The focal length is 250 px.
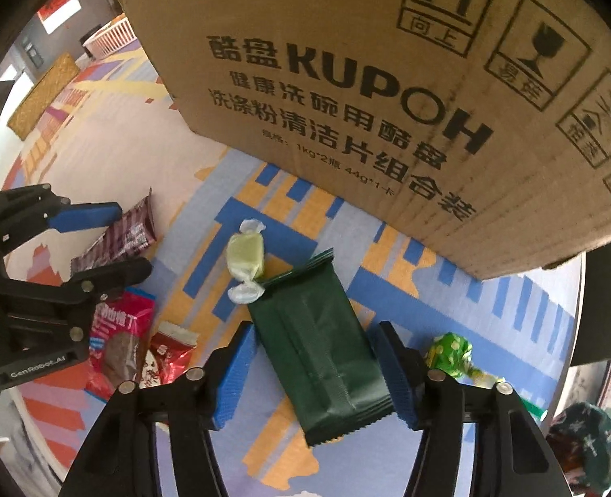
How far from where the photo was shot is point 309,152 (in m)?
0.113

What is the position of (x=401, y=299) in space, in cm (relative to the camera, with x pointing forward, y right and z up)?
(12.5, 5.2, -2.7)

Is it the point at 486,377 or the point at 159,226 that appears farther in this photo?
the point at 159,226

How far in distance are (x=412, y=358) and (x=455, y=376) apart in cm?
4.2

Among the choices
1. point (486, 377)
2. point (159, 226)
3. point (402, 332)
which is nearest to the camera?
point (486, 377)

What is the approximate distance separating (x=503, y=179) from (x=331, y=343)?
0.320ft

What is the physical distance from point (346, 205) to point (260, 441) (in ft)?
0.472

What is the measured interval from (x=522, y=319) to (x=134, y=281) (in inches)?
9.91

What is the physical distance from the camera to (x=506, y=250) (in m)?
0.081

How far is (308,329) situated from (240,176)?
10.3cm

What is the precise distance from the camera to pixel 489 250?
91mm

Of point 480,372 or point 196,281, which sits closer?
point 480,372

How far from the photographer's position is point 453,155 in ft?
0.206

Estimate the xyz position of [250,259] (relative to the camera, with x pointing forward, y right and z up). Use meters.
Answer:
(0.120, -0.027, -0.005)

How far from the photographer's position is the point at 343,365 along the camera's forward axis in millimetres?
106

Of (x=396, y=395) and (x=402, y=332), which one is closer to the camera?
(x=396, y=395)

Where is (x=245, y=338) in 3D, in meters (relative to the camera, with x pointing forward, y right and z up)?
(0.102, -0.027, -0.039)

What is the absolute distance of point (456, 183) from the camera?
2.85 inches

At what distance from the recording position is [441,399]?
57mm

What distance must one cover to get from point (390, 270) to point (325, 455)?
11.1 centimetres

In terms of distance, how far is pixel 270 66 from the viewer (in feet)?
0.230

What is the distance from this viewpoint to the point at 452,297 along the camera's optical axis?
12.3 centimetres

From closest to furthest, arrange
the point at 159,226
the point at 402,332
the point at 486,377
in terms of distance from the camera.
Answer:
the point at 486,377 → the point at 402,332 → the point at 159,226
